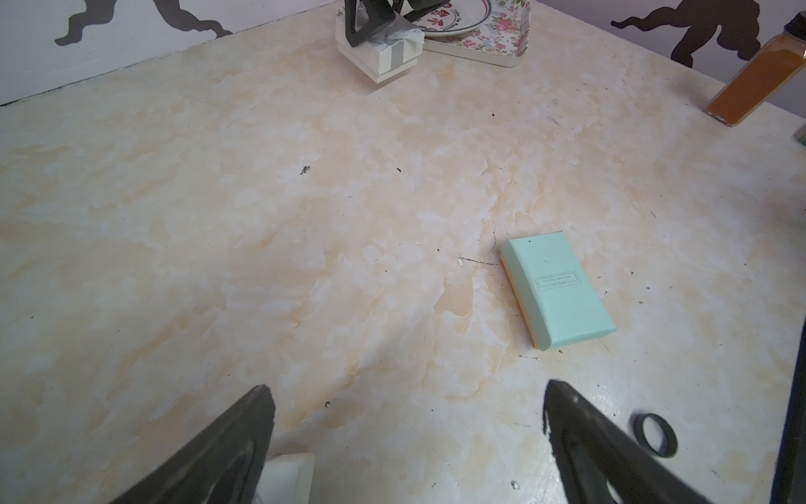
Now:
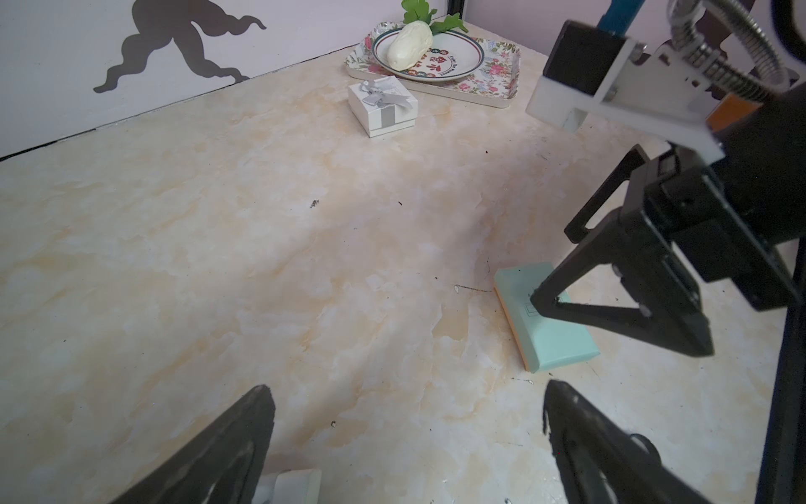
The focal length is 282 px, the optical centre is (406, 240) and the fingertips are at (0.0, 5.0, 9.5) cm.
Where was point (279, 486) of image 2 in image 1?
[268, 472]
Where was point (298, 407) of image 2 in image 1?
[290, 387]
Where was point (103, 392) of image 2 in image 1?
[75, 372]
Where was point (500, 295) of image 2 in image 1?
[508, 268]
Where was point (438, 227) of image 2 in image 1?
[441, 195]
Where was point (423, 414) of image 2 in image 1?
[424, 394]
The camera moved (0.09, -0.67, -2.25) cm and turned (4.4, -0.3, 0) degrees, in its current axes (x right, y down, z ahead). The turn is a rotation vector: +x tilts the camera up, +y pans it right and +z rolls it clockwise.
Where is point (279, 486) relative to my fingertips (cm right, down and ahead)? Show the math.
In image 1: (268, 472)
Lens distortion: small
With the camera's turn undone = (268, 472) rotated by (-4.4, 0.3, 0) degrees = (260, 510)
Shift in y = 510 − 486 = 24 px
Pixels from centre = 510 − 240 = 270 px
Depth = (focal length × move down − pixels from centre × move ahead) / shift = (282 × (-0.67) − 270 × (-2.25)) / 24 = (-188.94 − (-607.5)) / 24 = 418.56 / 24 = 17.4 cm
Right of the camera ≈ -7.9 cm
Down from the camera ≈ 14.2 cm
Offset = (right, down, depth) − fingertips = (-7.9, 14.2, 17.4) − (0.0, 5.0, 9.5) = (-7.9, 9.2, 7.9) cm
Between the fingers? no
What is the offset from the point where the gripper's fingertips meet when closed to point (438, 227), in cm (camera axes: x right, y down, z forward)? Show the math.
In image 1: (441, 195)
Lens distortion: small, but non-square pixels can throw off triangulation
Depth by eye ≈ 31.0 cm
Right of the camera ≈ 3.6 cm
Down from the camera ≈ -1.3 cm
Offset = (right, down, depth) − fingertips = (3.6, -1.3, 31.0) − (0.0, 5.0, 9.5) = (3.6, -6.3, 21.5) cm
Between the fingers? no
